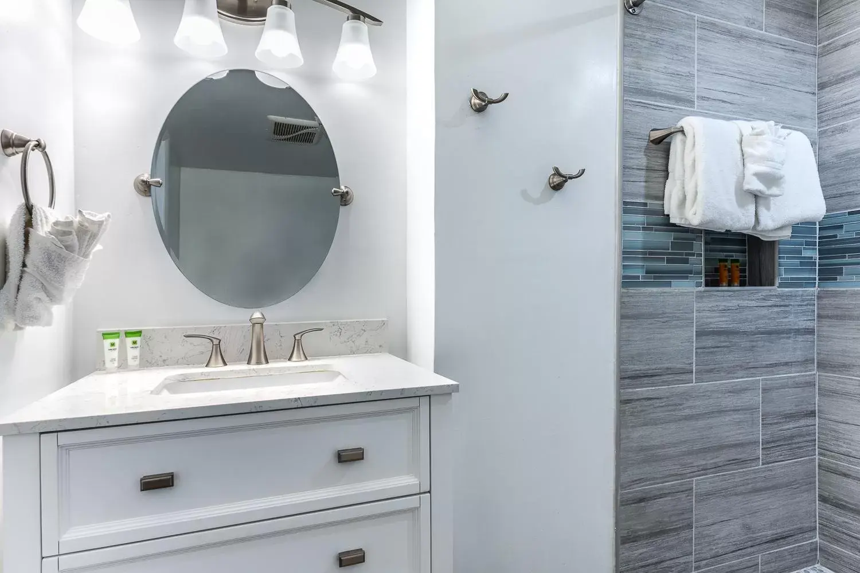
**From end to end, how long is the countertop backsplash? Round it.**
0.8 metres

**The undermount sink, length end to end? Round it.**
0.4 metres

**Distance of the folded white towel seen at column 708, row 178 from the lens? Round it.**
1.7 metres

**How far off is the undermount sink from whoever took this picture? Round it.**
1.4 metres

**i need the depth for the countertop backsplash
Round it.**
1.6 metres

